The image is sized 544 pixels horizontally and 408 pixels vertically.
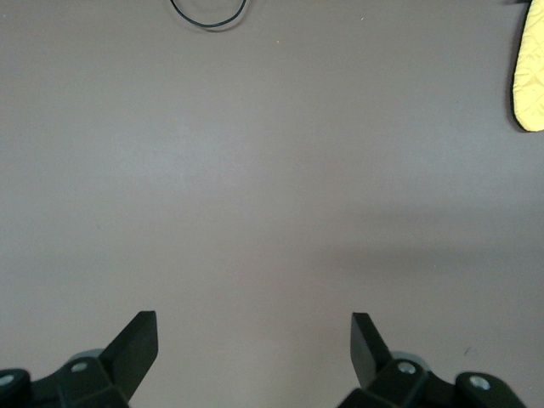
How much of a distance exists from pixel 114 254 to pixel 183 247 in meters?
0.138

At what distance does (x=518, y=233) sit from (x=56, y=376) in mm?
724

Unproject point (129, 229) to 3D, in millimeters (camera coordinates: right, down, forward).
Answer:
(-281, 41, 635)

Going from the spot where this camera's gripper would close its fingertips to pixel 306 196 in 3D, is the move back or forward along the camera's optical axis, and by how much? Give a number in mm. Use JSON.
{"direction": "forward", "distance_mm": 450}

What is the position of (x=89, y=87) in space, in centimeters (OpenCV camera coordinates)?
(-34.9, -22.6, 61.6)

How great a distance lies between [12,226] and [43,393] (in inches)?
27.68

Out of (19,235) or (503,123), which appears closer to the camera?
(503,123)

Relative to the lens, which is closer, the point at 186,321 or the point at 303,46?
the point at 303,46

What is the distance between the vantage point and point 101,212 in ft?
2.083

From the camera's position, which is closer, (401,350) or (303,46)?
(303,46)

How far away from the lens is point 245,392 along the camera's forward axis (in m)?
0.653

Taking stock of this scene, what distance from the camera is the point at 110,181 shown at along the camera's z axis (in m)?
0.629

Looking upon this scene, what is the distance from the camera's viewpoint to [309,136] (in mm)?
606

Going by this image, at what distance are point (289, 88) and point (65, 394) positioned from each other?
582 mm

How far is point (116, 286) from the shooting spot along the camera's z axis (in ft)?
2.119

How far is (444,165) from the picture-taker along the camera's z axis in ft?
1.972

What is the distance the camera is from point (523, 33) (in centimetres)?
57.0

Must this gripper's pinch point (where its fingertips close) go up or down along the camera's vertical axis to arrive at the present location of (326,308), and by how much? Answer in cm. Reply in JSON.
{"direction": "down", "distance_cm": 13.2}

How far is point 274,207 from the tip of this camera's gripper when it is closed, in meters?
0.459

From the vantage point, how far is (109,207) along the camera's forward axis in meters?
0.634

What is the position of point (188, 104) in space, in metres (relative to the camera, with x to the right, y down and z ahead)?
(-0.161, -0.193, 0.611)

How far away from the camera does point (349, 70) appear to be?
1.951 feet

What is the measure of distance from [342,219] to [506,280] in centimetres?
32.9

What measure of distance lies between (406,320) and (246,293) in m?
0.312

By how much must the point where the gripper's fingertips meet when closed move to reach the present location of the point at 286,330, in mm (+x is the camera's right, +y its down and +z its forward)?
(32, 176, 474)
